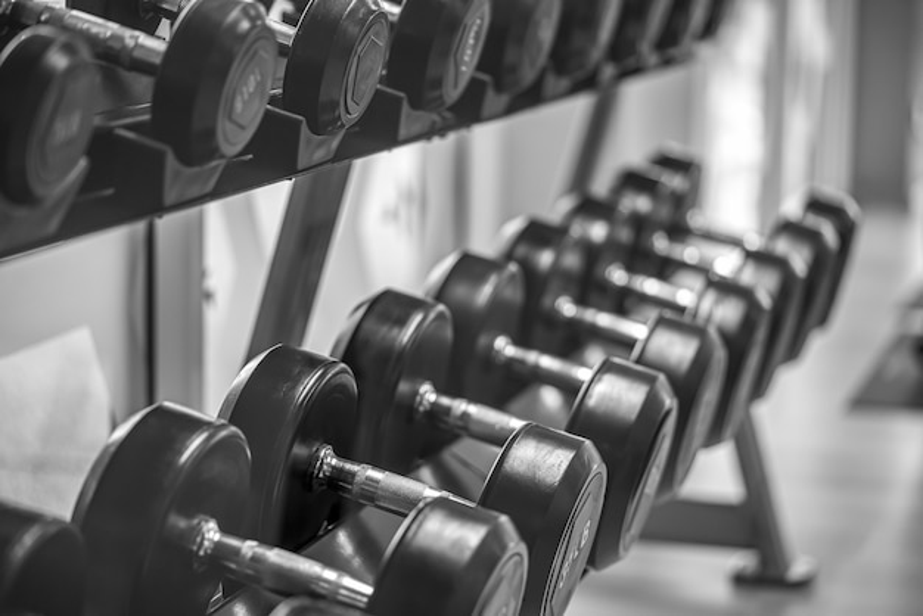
(1) Who's closer to the camera, the dumbbell handle near (273,566) or the round dumbbell end plate near (627,448)?
(a) the round dumbbell end plate
(b) the dumbbell handle
Solution: (b) the dumbbell handle
(2) How far from the camera would you say pixel (577,36) is?
(a) 7.5 feet
(b) 13.3 feet
(c) 4.2 feet
(d) 2.4 feet
Solution: (a) 7.5 feet
(3) Based on this photo, what's the distance between the round dumbbell end plate near (627,448) and the dumbbell handle near (273,566)?
(a) 1.3 feet
(b) 0.3 feet
(c) 0.7 feet
Solution: (a) 1.3 feet
(4) If you measured from the camera, would pixel (422,526) or pixel (594,33) be closer?
(a) pixel (594,33)
(b) pixel (422,526)
Solution: (b) pixel (422,526)
(5) Calculate the distance from pixel (422,526) to pixel (577,36).
(a) 2.7 feet
(b) 5.3 feet
Solution: (a) 2.7 feet
(6) Depth estimate for pixel (36,202), please.
(a) 1.6 feet
(b) 4.6 feet
(c) 7.8 feet
(d) 2.8 feet
Solution: (b) 4.6 feet
